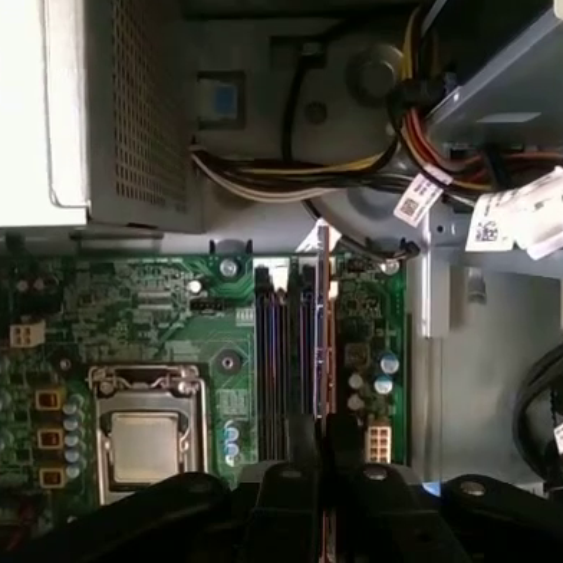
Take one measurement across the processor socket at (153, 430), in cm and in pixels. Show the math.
Actual size ≈ 4.9 cm
Endpoints: (97, 435), (204, 426)
Size in the image = √((204 - 97)² + (435 - 426)²) = 107 px
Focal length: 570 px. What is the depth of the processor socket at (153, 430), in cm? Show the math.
Distance from the camera = focal length · actual size / size in the image = 570 · 4.9 / 107 = 26.1 cm
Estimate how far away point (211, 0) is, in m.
0.241
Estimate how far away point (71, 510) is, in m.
0.266
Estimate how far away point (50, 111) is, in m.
0.112
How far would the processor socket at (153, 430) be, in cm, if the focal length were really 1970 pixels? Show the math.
Distance from the camera = focal length · actual size / size in the image = 1970 · 4.9 / 107 = 90.2 cm
